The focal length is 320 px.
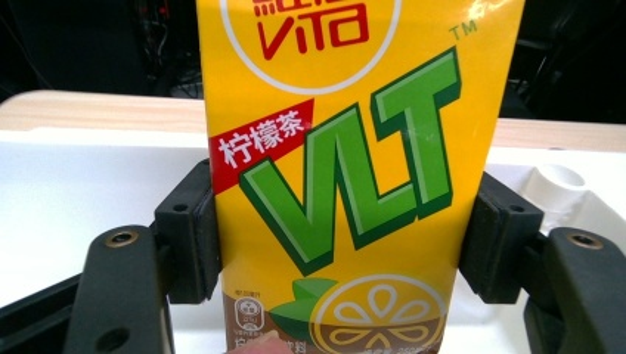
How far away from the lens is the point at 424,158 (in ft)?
0.242

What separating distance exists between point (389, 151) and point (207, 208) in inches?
1.77

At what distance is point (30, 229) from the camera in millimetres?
124

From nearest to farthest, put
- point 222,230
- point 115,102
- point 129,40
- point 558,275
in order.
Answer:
point 558,275 < point 222,230 < point 115,102 < point 129,40

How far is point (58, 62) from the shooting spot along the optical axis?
107.3 cm

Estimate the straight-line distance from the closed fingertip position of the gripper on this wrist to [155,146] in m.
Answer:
0.059

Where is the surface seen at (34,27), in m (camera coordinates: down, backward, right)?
(-0.466, -0.988, -0.863)

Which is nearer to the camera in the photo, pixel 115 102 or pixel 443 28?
pixel 443 28

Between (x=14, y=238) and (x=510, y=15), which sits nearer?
(x=510, y=15)

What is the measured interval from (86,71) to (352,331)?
1.392m

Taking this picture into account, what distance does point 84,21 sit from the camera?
3.436 ft

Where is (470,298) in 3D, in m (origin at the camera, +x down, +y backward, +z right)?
(0.061, -0.159, 0.079)

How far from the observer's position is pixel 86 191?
0.117m

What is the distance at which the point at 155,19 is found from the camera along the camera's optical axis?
148.0 centimetres

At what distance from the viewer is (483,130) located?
72mm

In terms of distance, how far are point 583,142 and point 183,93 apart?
1549 mm

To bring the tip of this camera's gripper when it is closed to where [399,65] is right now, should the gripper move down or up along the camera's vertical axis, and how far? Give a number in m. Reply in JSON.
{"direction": "up", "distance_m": 0.019}

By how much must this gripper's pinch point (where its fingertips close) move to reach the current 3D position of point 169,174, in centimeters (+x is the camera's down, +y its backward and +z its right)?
(0.4, -0.8, -5.7)

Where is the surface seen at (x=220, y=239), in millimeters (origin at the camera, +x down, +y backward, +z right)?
(16, -83, -24)

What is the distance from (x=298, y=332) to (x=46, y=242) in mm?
112

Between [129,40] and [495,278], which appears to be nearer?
[495,278]

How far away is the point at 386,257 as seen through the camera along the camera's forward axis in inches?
3.26

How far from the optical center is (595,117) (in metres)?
0.953

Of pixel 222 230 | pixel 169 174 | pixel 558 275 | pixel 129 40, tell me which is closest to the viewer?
pixel 558 275

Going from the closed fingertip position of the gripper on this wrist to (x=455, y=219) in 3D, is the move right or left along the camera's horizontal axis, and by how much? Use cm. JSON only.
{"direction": "right", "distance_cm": 3.1}

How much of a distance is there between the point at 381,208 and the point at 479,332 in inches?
4.63

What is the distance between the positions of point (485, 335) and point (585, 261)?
0.110 metres
